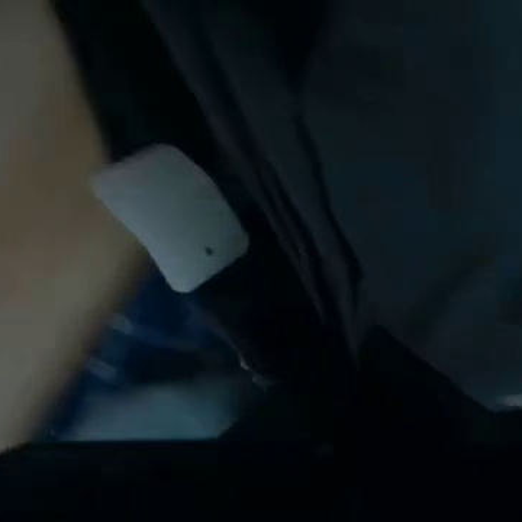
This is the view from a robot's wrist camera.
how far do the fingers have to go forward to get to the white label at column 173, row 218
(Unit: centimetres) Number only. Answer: 7.6
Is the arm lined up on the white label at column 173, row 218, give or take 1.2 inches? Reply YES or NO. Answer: NO
